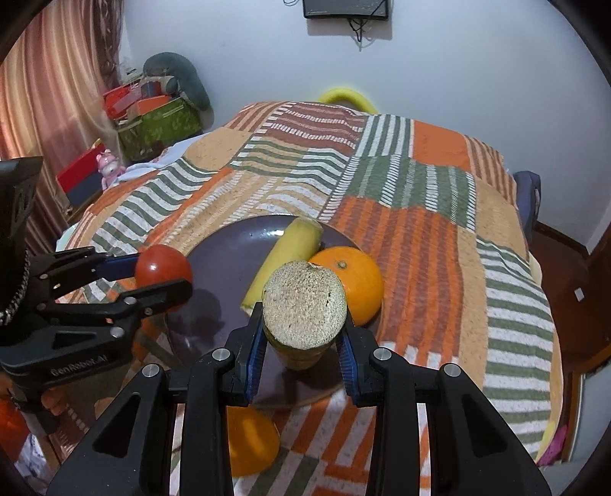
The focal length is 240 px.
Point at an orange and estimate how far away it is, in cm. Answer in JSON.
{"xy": [357, 271], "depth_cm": 16.4}
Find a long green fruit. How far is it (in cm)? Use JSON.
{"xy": [300, 242], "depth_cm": 20.9}
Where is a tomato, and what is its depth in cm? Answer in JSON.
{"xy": [160, 264], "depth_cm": 14.0}
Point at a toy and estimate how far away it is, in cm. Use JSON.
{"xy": [109, 166], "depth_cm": 65.9}
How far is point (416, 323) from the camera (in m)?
0.183
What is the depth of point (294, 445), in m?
0.131
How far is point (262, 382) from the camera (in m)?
0.162
